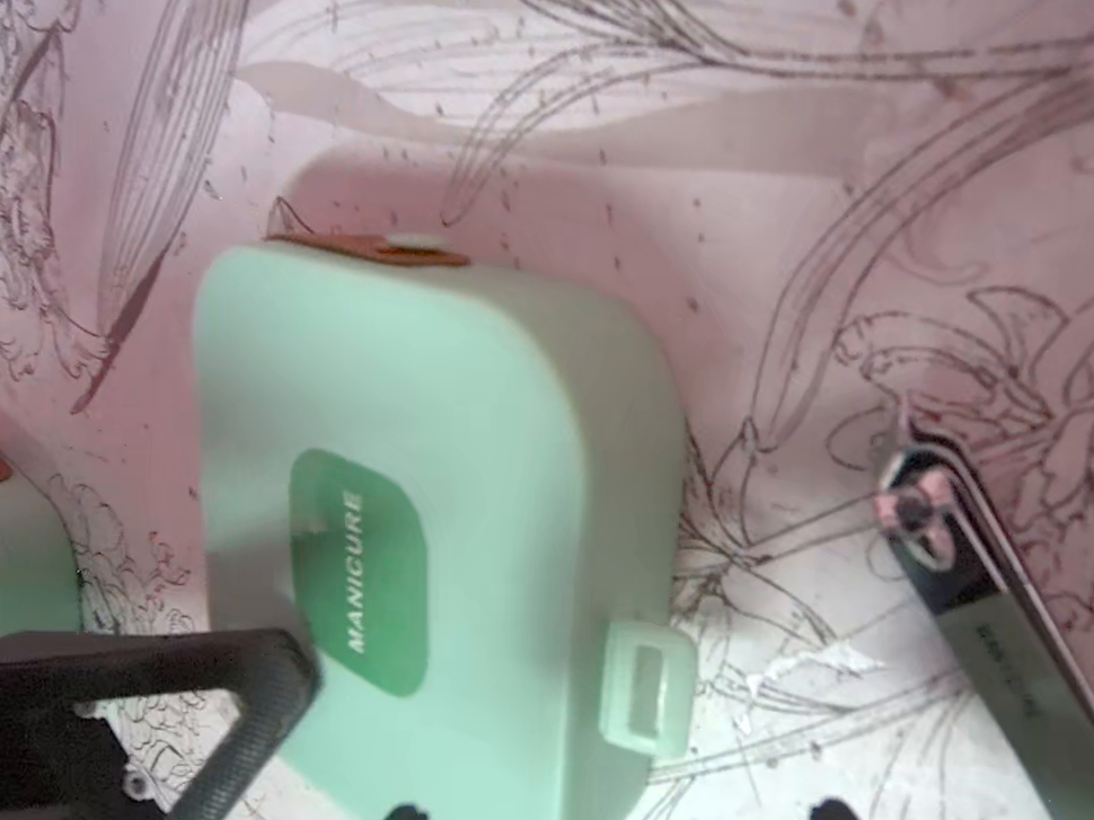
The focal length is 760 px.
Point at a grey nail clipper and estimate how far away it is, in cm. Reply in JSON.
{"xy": [945, 532], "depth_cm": 9.4}
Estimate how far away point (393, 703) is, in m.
0.142
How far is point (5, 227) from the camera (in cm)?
28.2
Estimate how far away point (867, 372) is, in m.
0.108
